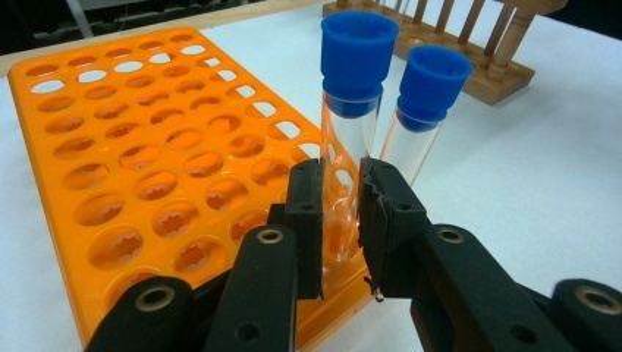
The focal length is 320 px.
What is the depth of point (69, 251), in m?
0.114
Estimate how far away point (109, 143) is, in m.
0.155
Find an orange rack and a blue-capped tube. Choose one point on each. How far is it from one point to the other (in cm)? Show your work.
Orange rack: pixel (167, 143), depth ≈ 15.9 cm
Blue-capped tube: pixel (439, 69), depth ≈ 8.2 cm
Gap in the image plane ≈ 10.5 cm
Depth gap = 15.9 - 8.2 = 7.7 cm
Straight-line distance = √(gap in the image plane² + depth gap²) = √(10.5² + 7.7²) = 13.0 cm
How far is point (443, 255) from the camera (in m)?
0.064
